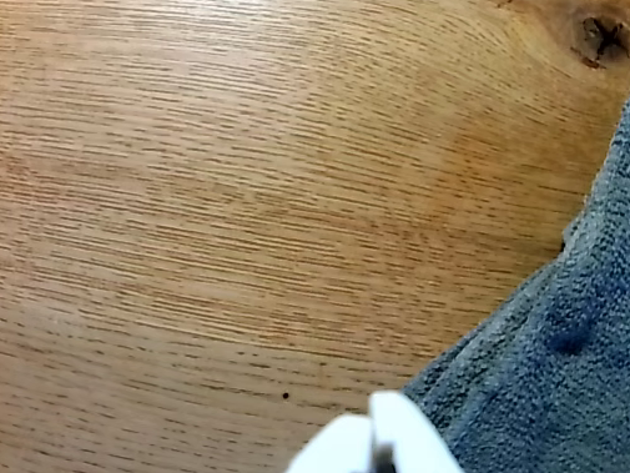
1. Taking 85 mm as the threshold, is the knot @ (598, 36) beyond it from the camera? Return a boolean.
true
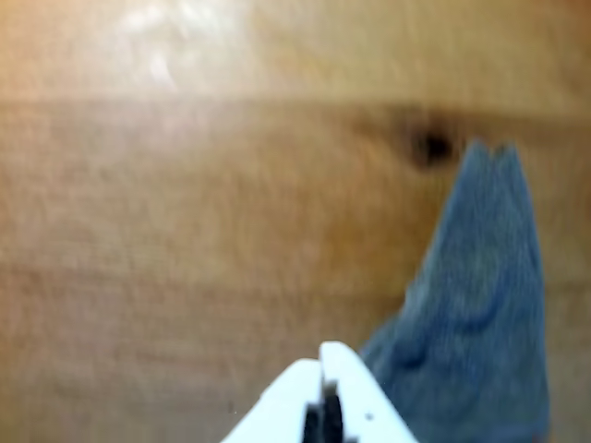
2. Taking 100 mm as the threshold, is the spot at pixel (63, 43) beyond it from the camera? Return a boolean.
true
